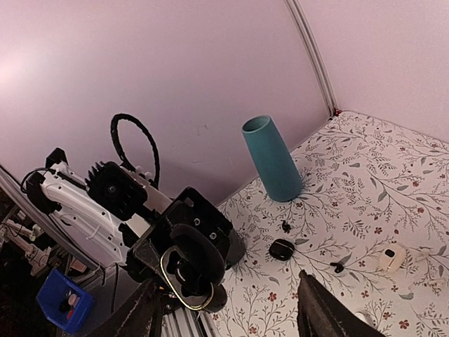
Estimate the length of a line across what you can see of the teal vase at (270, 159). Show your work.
Actual size ≈ 8.4 cm
Edges: (255, 166), (288, 151)
Apparent size = √((288 - 255)² + (166 - 151)²) = 36 px
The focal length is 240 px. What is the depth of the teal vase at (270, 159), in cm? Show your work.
Depth = focal length × actual size / apparent size = 240 × 8.4 / 36 = 56.0 cm
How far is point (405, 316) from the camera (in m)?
0.255
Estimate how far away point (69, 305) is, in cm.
63.9
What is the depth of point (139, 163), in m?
0.646
